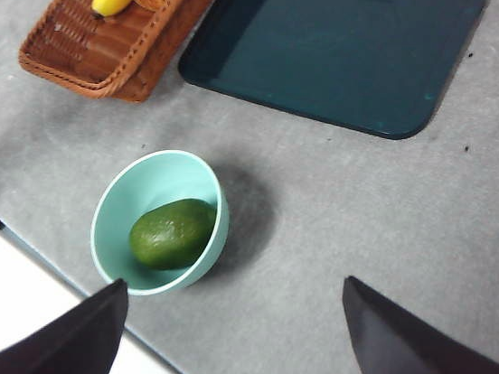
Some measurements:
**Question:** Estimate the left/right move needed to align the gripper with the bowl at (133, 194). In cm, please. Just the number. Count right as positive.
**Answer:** -9.2

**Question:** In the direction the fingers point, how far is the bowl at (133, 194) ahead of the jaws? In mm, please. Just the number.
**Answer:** 237

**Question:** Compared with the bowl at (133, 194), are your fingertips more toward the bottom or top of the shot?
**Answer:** bottom

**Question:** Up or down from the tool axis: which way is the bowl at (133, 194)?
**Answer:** down

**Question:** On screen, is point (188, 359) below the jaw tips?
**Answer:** yes

